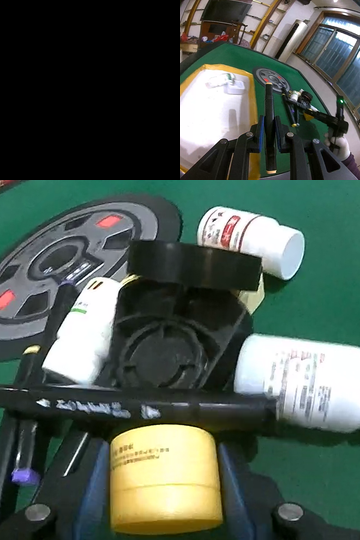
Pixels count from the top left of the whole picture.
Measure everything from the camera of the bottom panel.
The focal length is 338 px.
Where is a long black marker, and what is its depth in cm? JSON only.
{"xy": [133, 410], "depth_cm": 12.1}
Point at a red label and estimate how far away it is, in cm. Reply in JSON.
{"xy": [228, 231], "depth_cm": 18.2}
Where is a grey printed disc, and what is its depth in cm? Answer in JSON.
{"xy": [35, 281], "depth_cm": 27.8}
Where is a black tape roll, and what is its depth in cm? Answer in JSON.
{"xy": [193, 264], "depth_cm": 12.2}
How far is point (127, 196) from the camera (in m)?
0.34
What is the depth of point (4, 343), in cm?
23.6
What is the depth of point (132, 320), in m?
0.15
